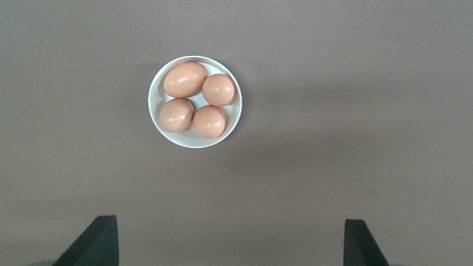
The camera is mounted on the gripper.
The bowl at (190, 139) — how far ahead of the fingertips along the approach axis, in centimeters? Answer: Roughly 33.6 cm.
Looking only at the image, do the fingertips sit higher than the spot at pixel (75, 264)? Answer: Yes.
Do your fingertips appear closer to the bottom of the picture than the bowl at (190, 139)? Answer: Yes.
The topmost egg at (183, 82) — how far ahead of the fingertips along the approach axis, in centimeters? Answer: Roughly 33.4 cm.
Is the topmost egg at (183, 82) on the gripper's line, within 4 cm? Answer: No.
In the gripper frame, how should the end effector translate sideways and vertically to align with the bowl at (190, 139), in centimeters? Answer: Move 7.7 cm to the left and 4.8 cm down.
